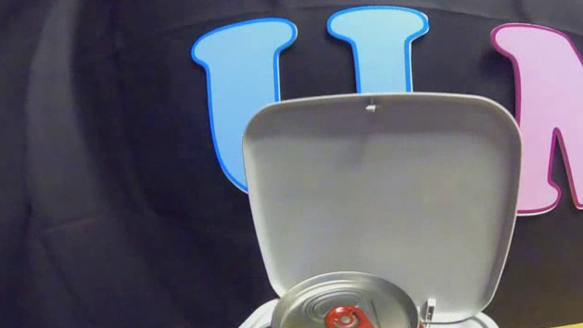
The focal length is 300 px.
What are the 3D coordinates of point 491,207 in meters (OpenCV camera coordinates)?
(0.134, 0.030, 0.165)

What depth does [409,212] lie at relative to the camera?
0.622 feet

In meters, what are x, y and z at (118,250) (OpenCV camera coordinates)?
(-0.403, 0.198, 0.564)

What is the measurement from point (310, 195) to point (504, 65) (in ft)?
1.068

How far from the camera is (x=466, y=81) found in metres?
0.322

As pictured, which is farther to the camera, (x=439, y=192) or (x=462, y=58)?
(x=462, y=58)

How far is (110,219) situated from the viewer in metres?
0.560

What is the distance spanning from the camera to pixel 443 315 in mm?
190

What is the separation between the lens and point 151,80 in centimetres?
48.0

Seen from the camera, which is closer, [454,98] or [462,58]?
[454,98]

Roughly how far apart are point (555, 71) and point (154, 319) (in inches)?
37.93

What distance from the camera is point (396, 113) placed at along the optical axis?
0.177 meters

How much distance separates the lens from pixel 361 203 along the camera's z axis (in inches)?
7.95

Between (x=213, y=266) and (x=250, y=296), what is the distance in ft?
0.320

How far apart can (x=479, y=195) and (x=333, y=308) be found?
0.136m

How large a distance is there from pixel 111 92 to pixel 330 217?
1.821 ft

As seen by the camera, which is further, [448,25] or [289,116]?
[448,25]

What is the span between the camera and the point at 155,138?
499 millimetres

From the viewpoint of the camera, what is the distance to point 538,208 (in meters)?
0.307

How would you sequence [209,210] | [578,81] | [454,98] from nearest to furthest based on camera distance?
[454,98], [578,81], [209,210]

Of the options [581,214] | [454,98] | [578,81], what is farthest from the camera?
[581,214]

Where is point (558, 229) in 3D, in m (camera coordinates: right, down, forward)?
(0.397, 0.098, 0.302)

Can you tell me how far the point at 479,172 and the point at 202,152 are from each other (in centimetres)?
40.4
